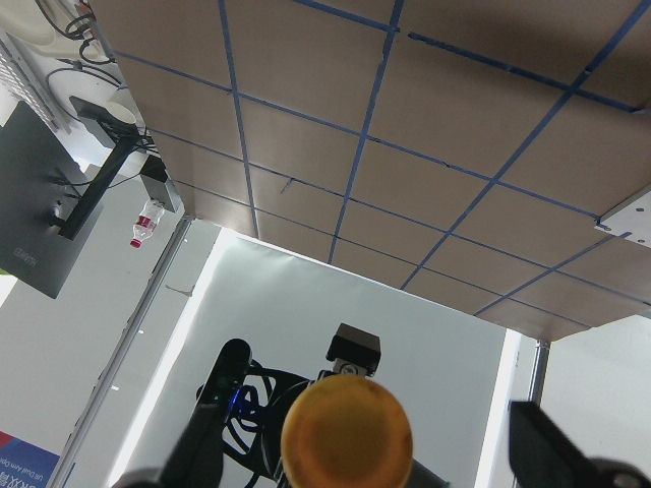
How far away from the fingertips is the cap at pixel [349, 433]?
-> 0.3 inches
